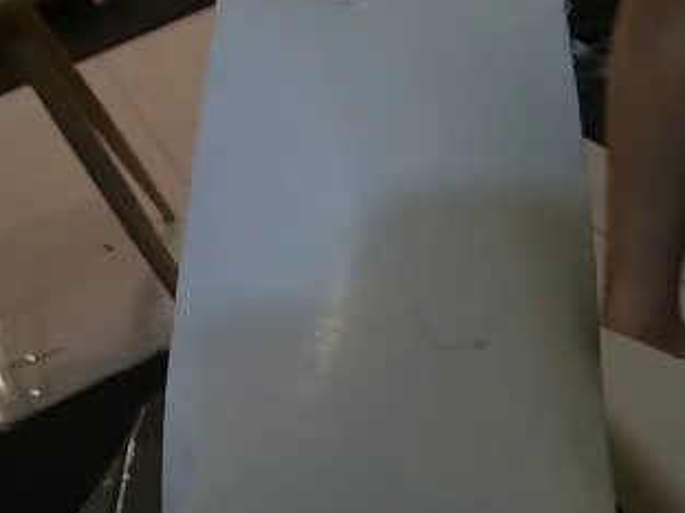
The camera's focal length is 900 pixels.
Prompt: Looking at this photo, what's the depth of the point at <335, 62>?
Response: 8.7 centimetres.

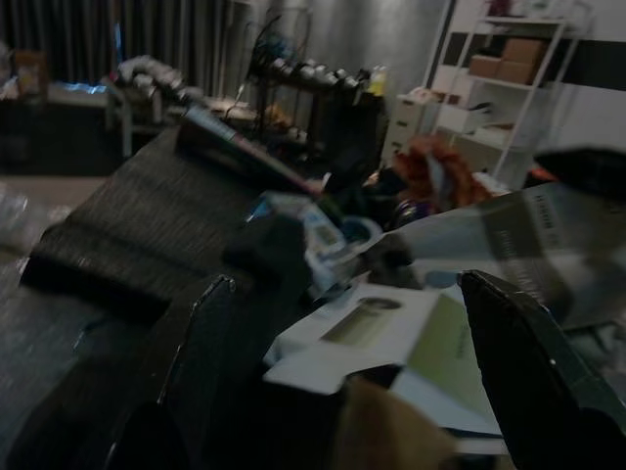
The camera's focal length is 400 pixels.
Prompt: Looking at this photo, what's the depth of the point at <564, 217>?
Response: 30.2 centimetres.

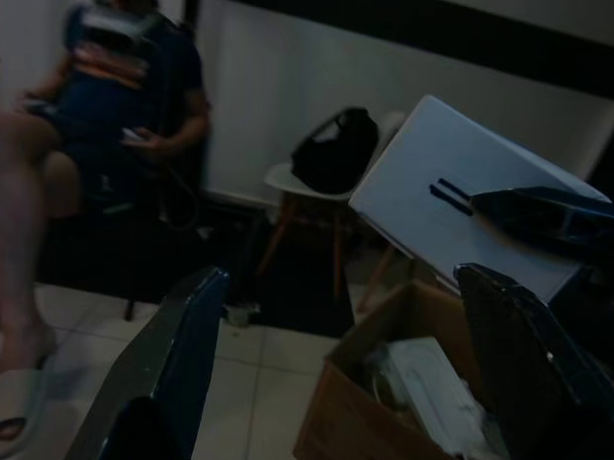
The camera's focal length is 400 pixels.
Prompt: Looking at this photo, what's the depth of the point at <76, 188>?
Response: 97.5 centimetres.

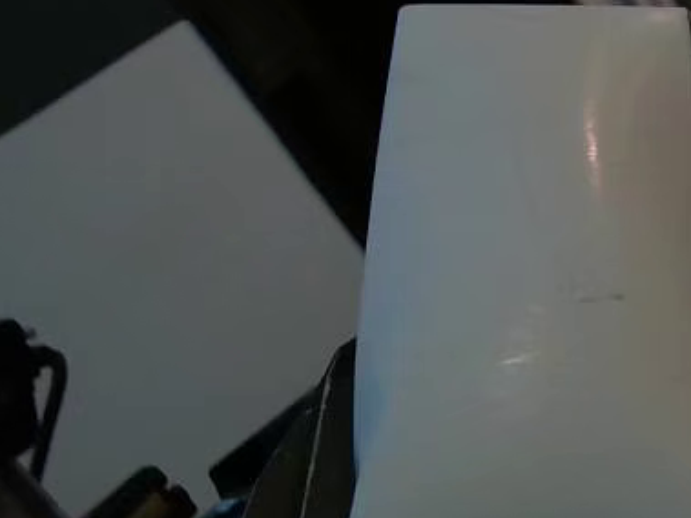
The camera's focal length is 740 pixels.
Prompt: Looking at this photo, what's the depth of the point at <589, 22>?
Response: 8.6 centimetres.

